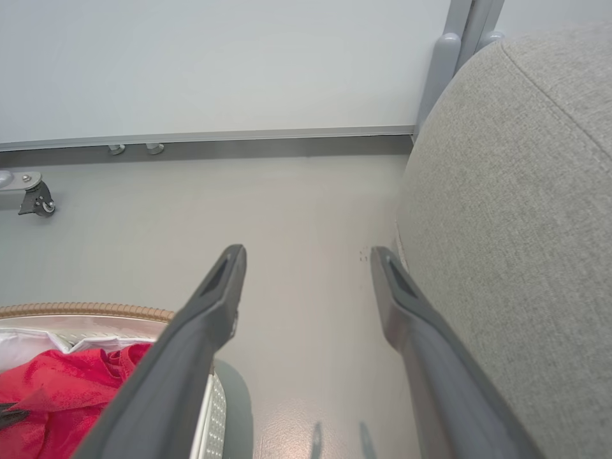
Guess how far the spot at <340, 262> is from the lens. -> 53.7 centimetres.
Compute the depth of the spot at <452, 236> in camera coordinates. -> 24.9 centimetres.
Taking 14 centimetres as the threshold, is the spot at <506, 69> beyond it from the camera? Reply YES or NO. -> YES.
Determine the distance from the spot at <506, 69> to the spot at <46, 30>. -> 69.2 centimetres.
